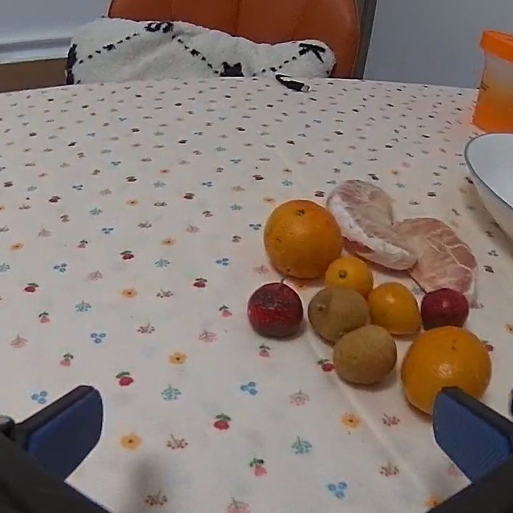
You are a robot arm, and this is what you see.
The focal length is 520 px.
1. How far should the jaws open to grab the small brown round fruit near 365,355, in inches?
1.1 in
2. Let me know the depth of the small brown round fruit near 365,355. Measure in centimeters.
21.5 cm
